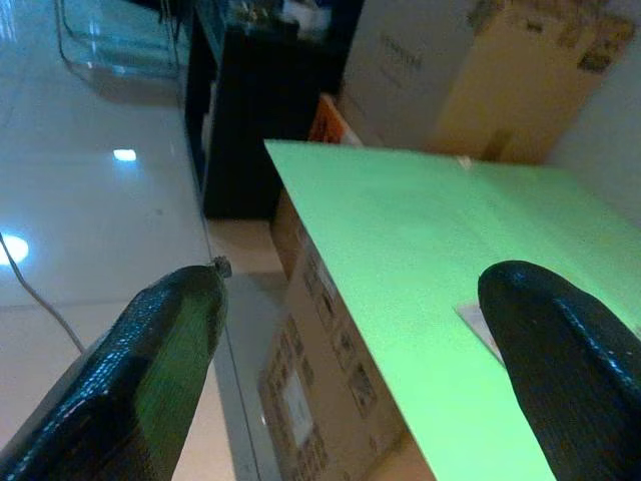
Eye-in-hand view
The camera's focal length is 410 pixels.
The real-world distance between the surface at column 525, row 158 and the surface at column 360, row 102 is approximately 35.9 centimetres.
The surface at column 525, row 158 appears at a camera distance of 82.9 centimetres.
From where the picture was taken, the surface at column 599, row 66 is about 71.8 centimetres away.
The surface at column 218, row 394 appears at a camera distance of 81.3 centimetres.
